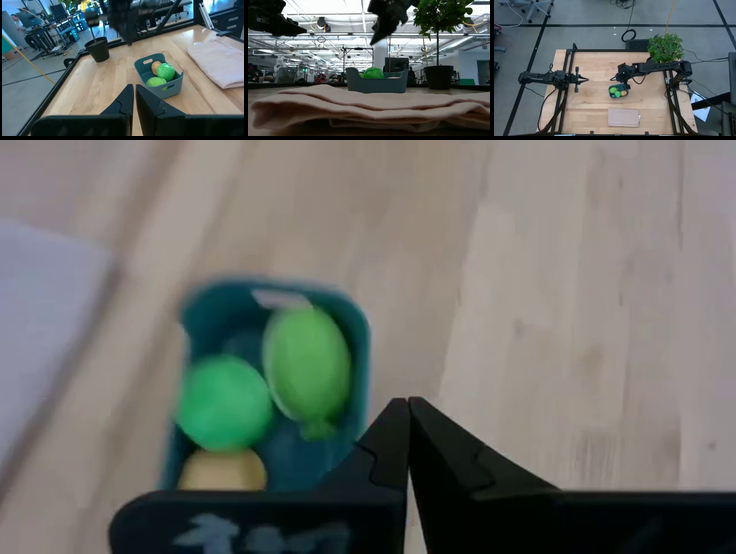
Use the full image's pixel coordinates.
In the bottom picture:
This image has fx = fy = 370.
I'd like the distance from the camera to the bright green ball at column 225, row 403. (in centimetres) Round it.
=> 19 cm
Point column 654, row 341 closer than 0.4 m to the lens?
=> Yes
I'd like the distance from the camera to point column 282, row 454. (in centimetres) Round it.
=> 23 cm
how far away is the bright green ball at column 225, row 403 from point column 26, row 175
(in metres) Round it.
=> 0.24 m
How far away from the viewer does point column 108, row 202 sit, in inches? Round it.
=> 10 in
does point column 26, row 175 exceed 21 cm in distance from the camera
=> Yes
